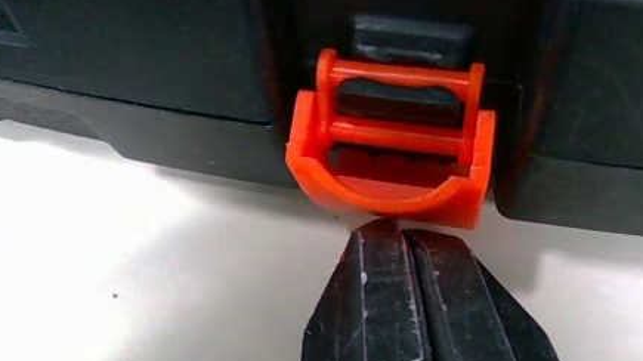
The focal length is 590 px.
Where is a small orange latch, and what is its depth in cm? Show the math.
Location: (392, 169)
Edges: (293, 121), (493, 148)
Size in the image = √((493 - 293)² + (148 - 121)²) = 202 px
Physical size ≈ 2.7 cm
Depth = focal length × physical size / size in the image = 590 × 2.7 / 202 = 7.9 cm
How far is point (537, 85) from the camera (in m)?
0.068
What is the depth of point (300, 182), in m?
0.085
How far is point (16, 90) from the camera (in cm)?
9.5
